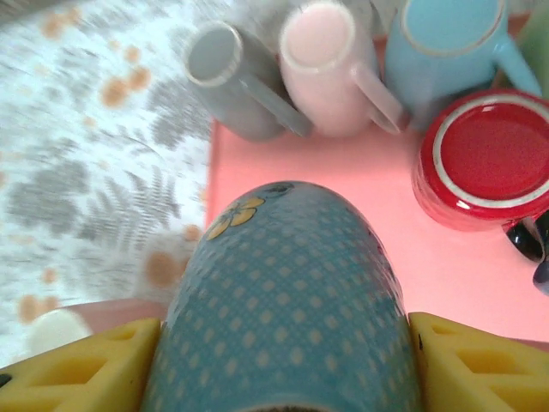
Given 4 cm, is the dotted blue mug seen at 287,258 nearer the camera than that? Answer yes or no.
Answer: no
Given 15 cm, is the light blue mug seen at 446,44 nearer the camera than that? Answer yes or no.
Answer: no
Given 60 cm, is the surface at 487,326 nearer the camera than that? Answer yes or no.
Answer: yes
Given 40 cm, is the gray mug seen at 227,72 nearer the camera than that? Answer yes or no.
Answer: yes
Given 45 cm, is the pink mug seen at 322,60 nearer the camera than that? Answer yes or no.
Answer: yes
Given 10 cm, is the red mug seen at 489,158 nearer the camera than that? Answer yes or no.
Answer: no
